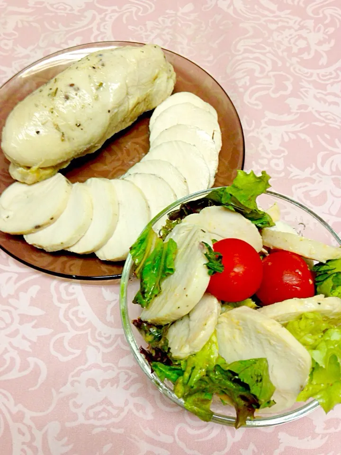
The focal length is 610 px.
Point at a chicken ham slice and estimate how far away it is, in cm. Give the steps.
Location: (269, 345)
Endpoints: (225, 312), (302, 388)
Size in pixels = sqrt((302 - 225)**2 + (388 - 312)**2) = 108 px
Physical size ~ 6.0 cm
Depth = focal length * physical size / size in pixels = 610 * 6.0 / 108 = 33.9 cm
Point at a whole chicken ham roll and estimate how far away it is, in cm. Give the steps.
Location: (84, 108)
Endpoints: (8, 158), (165, 57)
Size in pixels = sqrt((165 - 8)**2 + (158 - 57)**2) = 187 px
Physical size ~ 14.7 cm
Depth = focal length * physical size / size in pixels = 610 * 14.7 / 187 = 48.0 cm
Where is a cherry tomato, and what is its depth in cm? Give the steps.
Location: (236, 271)
Endpoints: (231, 301), (241, 240)
Size in pixels = sqrt((241 - 231)**2 + (301 - 240)**2) = 62 px
Physical size ~ 3.6 cm
Depth = focal length * physical size / size in pixels = 610 * 3.6 / 62 = 35.4 cm
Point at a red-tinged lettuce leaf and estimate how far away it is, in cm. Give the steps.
Location: (156, 271)
Endpoints: (140, 304), (171, 238)
Size in pixels = sqrt((171 - 140)**2 + (304 - 238)**2) = 73 px
Physical size ~ 4.4 cm
Depth = focal length * physical size / size in pixels = 610 * 4.4 / 73 = 36.8 cm
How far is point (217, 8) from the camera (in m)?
0.618
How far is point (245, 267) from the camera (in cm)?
35.6
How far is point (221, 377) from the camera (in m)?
0.344
